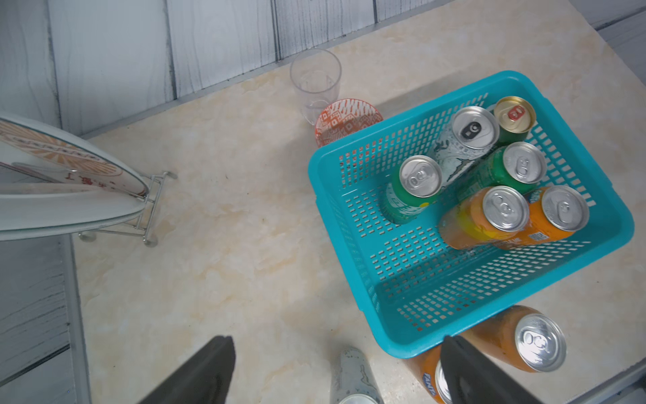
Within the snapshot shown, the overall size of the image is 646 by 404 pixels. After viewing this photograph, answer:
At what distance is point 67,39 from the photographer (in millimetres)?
336

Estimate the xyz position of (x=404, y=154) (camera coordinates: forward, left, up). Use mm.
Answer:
(379, -126, 90)

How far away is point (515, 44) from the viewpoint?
0.472m

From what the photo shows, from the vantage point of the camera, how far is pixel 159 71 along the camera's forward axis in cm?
41.9

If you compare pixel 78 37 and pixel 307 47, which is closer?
pixel 78 37

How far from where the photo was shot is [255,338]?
1.132 feet

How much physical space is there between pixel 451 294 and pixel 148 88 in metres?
0.620

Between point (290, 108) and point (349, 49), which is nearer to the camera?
point (290, 108)

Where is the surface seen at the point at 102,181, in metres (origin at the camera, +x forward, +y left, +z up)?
(0.309, 0.312, 0.040)

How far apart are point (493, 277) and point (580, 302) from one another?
0.184 m

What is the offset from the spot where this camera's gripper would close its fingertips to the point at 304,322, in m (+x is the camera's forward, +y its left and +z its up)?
(0.254, 0.038, -0.109)

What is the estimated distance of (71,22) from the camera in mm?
325

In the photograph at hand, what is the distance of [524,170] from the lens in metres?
0.278

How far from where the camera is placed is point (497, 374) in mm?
68

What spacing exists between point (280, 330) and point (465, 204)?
0.314 meters

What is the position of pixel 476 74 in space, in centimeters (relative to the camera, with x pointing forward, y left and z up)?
(45.4, -29.4, 25.8)

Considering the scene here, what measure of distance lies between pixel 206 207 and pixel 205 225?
31 mm

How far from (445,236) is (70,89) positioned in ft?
2.173

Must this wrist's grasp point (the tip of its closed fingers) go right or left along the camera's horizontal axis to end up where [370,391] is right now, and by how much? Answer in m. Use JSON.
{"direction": "right", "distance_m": 0.038}

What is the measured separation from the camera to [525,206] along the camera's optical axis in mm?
266

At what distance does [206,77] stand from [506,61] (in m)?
0.610

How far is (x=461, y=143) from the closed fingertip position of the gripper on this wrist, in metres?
0.251

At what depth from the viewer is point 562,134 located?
0.302 meters

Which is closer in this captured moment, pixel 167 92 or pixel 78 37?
pixel 78 37

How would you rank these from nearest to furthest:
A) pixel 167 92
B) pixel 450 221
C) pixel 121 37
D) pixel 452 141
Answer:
pixel 452 141 < pixel 450 221 < pixel 121 37 < pixel 167 92

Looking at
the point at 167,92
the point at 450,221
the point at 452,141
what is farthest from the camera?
the point at 167,92

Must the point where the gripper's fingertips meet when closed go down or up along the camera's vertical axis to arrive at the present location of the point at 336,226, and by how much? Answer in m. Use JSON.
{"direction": "up", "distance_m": 0.033}
